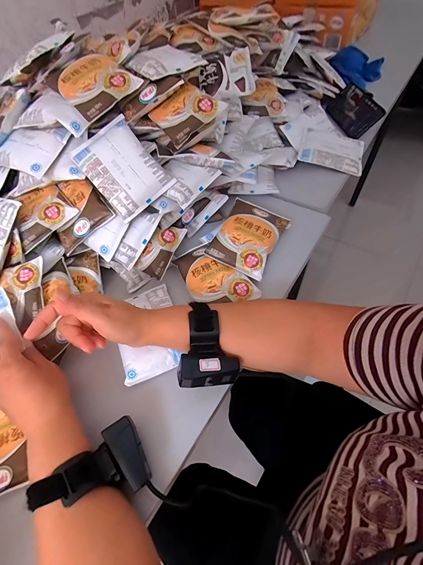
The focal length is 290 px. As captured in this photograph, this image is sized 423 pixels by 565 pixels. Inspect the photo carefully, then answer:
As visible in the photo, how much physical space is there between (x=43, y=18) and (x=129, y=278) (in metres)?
0.748

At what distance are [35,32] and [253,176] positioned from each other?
69.6 centimetres

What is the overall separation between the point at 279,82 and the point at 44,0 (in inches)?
23.80

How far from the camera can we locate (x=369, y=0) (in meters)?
0.996

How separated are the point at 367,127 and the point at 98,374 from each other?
73.6 cm

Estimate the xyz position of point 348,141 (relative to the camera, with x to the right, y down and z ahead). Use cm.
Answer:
(28.9, -29.6, 60.7)

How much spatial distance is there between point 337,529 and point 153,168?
0.461 meters

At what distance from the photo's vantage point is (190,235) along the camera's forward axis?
0.522 metres

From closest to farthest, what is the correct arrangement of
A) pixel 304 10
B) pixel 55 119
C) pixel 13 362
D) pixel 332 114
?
pixel 13 362, pixel 55 119, pixel 332 114, pixel 304 10

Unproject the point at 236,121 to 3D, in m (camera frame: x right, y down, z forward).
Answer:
(0.049, -0.318, 0.569)

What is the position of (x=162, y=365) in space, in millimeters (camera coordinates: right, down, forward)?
(-66, 110, 383)

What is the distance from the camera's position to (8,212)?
15.64 inches

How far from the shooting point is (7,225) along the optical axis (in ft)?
1.292

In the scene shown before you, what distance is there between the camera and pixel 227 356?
1.137ft

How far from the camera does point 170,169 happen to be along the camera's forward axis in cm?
45.2

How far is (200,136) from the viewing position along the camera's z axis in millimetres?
455

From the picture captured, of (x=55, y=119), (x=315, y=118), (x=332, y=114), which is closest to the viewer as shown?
(x=55, y=119)

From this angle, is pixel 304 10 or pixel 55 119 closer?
pixel 55 119

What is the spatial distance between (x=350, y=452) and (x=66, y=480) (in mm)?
273

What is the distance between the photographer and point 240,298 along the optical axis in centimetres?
42.8

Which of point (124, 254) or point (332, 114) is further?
point (332, 114)

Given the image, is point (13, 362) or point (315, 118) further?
point (315, 118)

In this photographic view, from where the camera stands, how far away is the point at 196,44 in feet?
1.779
